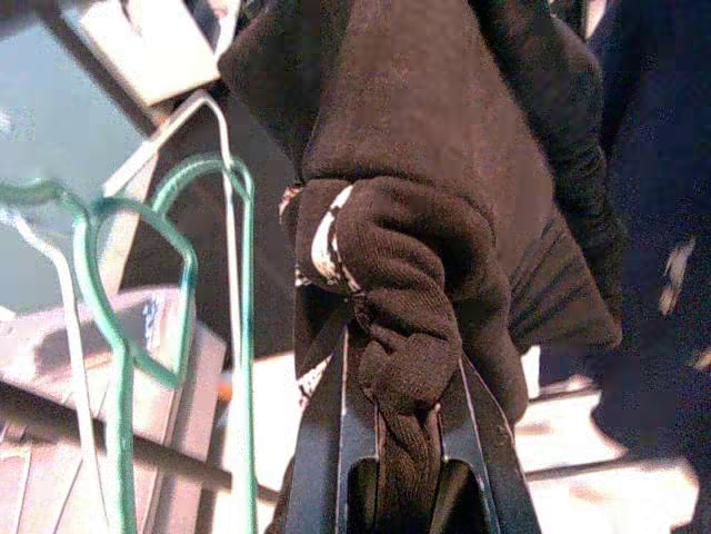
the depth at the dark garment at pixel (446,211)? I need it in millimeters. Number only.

80

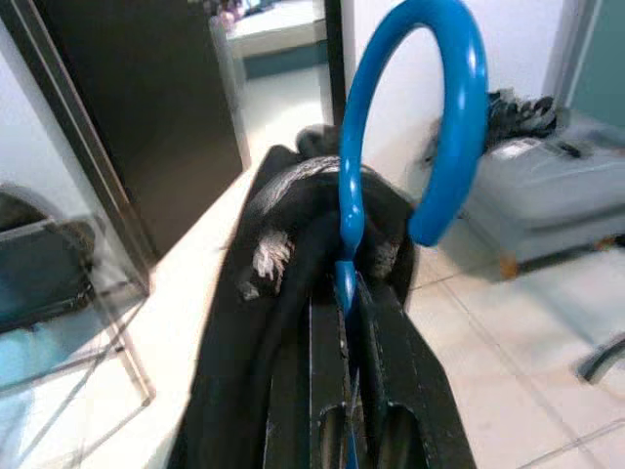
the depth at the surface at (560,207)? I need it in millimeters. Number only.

874

